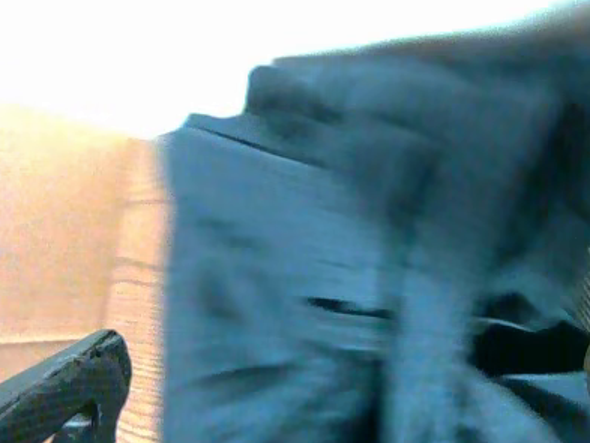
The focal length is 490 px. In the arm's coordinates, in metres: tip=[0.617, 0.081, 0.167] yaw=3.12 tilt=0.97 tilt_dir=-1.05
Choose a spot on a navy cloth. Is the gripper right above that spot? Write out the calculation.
Navy cloth: at (397, 201)
Spot straight below the gripper: (579, 354)
Gap right in the picture ≈ -0.055 m
Gap up in the picture ≈ 0.067 m
Picture right, in the arm's axes = (cos(yaw), sin(yaw)) = (cos(3.12), sin(3.12)) = (-1.000, 0.022)
Picture up, in the arm's axes = (-sin(yaw), cos(yaw)) = (-0.022, -1.000)
Move = gap right · picture right + gap up · picture up = -0.055 · (-1.000, 0.022) + 0.067 · (-0.022, -1.000) = (0.054, -0.068) m
Goal = tip + move = (0.617, 0.081) + (0.054, -0.068) = (0.671, 0.013) m
Length of the move = √(0.054² + (-0.068)²) = 0.087 m
Lined up (within 0.02 m)? 0.087 ≥ 0.02, so no
